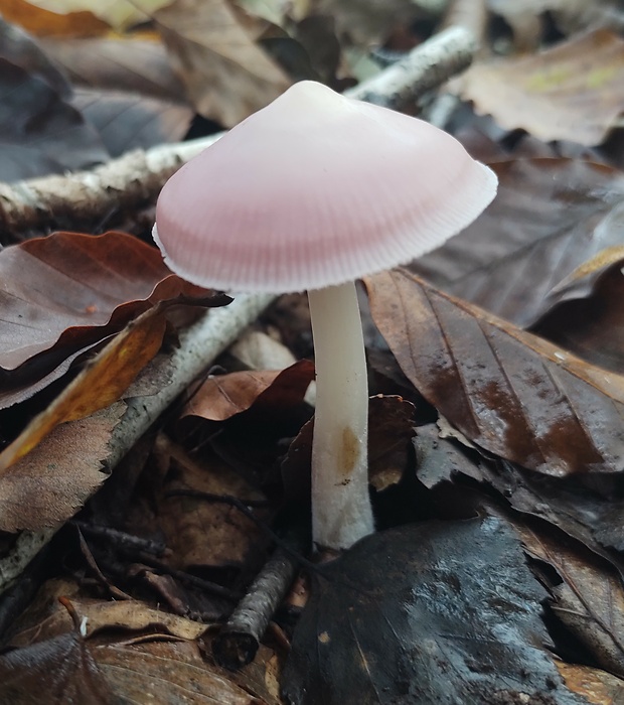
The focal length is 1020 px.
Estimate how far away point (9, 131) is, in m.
0.212
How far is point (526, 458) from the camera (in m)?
0.153
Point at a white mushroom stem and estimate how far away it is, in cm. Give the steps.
Pixel: (338, 419)
Edge pixels: (336, 286), (342, 548)
Size in pixels = √((342 − 336)² + (548 − 286)²) = 262 px
Actual size ≈ 3.8 cm
Distance from the camera = focal length × actual size / size in pixels = 1020 × 3.8 / 262 = 14.8 cm
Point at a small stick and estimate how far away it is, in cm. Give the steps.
Pixel: (256, 610)
Edge pixels: (223, 666), (299, 541)
Size in pixels = √((299 − 223)² + (666 − 541)²) = 146 px
Actual size ≈ 2.0 cm
Distance from the camera = focal length × actual size / size in pixels = 1020 × 2.0 / 146 = 14.0 cm
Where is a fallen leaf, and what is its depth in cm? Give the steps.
Pixel: (111, 622)
Edge pixels: (12, 637), (203, 624)
Size in pixels = √((203 − 12)² + (637 − 624)²) = 191 px
Actual size ≈ 2.5 cm
Distance from the camera = focal length × actual size / size in pixels = 1020 × 2.5 / 191 = 13.4 cm
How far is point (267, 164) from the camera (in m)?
0.120
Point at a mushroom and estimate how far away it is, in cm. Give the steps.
Pixel: (319, 243)
Edge pixels: (311, 82), (335, 545)
Size in pixels = √((335 − 311)² + (545 − 82)²) = 464 px
Actual size ≈ 5.5 cm
Distance from the camera = focal length × actual size / size in pixels = 1020 × 5.5 / 464 = 12.1 cm
